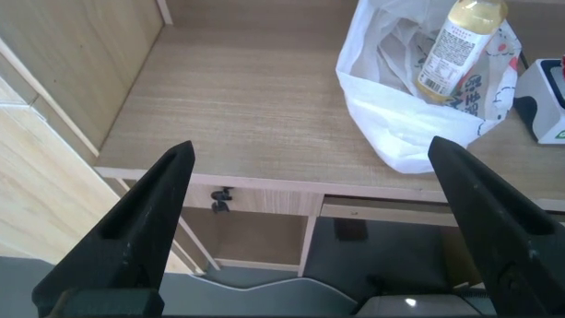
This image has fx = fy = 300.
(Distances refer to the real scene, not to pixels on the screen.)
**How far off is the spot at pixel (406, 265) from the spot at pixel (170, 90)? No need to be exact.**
approx. 92 cm

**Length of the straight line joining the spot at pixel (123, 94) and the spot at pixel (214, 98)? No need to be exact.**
approx. 14 cm

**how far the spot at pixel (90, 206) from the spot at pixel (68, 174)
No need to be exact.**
approx. 12 cm

